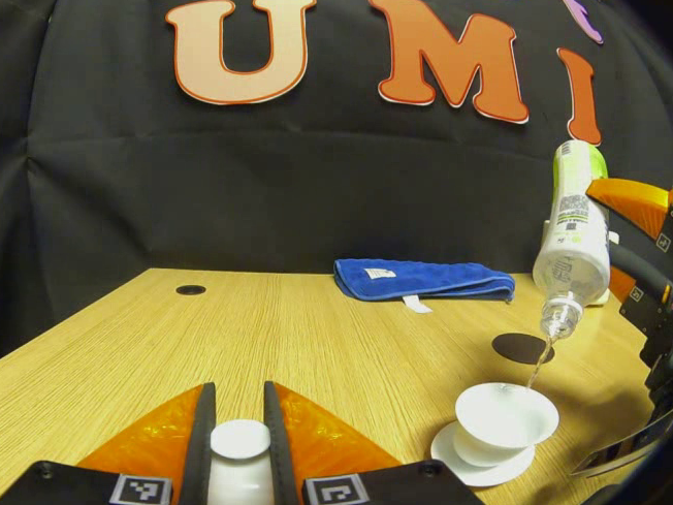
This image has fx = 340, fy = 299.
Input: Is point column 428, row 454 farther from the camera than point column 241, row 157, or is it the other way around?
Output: point column 241, row 157
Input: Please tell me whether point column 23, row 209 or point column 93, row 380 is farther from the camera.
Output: point column 23, row 209
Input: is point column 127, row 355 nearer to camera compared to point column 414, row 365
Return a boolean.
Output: true
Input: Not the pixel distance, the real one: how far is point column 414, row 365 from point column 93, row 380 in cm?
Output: approx. 35.9 cm
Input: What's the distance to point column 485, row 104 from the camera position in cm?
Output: approx. 60.7 cm
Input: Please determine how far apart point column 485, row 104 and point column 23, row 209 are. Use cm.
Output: approx. 100.6 cm
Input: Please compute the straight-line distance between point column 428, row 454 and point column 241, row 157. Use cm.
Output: approx. 62.4 cm
